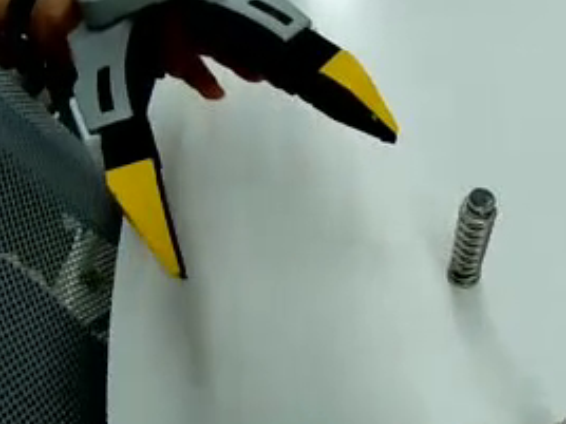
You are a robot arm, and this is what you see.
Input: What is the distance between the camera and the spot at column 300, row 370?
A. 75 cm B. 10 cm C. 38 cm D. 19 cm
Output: D
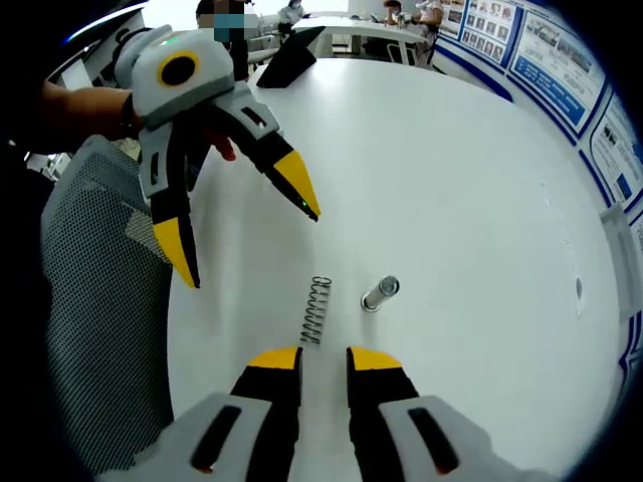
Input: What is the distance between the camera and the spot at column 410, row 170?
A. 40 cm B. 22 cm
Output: B
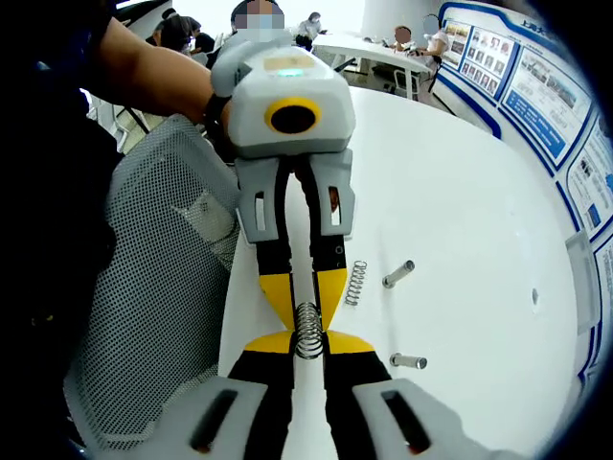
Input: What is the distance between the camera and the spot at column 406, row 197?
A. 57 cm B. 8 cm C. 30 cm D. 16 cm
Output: C
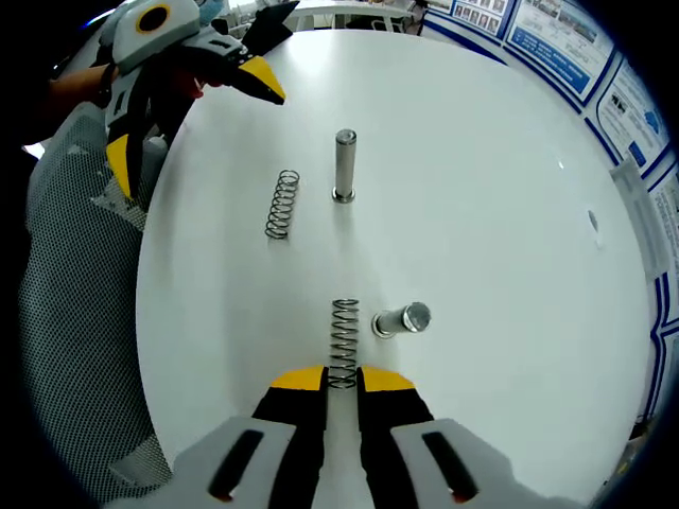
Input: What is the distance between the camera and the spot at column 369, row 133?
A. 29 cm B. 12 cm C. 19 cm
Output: C
